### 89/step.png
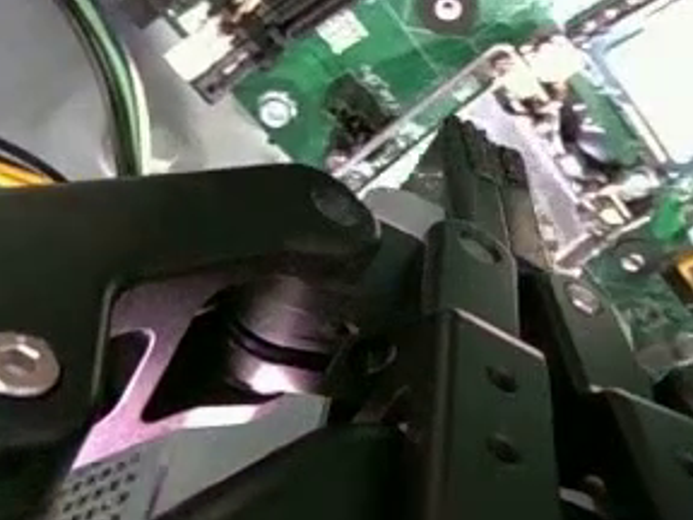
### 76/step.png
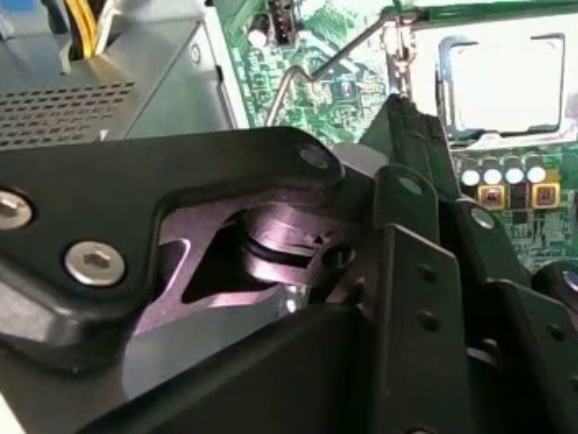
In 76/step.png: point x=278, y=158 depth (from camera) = 109 mm
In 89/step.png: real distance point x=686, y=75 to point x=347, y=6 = 67 mm
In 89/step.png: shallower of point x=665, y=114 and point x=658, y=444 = Point x=658, y=444
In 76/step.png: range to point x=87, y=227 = 78 mm
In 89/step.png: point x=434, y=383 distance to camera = 87 mm
